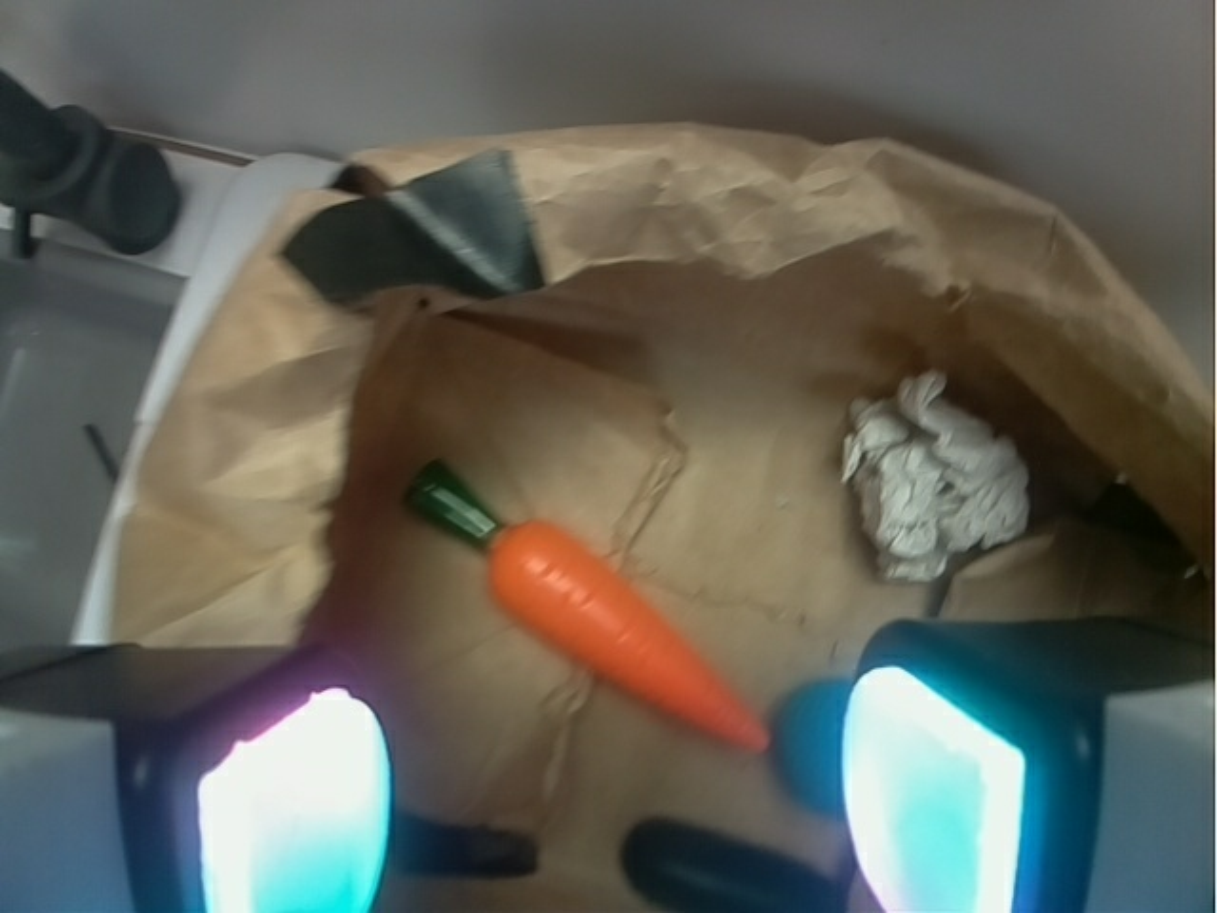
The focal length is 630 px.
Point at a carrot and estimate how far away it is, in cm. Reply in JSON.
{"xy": [609, 617], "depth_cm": 17.8}
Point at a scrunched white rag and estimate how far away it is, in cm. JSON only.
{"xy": [936, 478], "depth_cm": 16.4}
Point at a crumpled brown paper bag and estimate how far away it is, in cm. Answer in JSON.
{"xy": [761, 212], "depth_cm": 10.4}
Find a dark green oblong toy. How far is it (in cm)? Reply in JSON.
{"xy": [723, 874], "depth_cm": 17.7}
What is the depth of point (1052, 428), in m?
0.167
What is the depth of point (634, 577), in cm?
20.3
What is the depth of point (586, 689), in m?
0.196
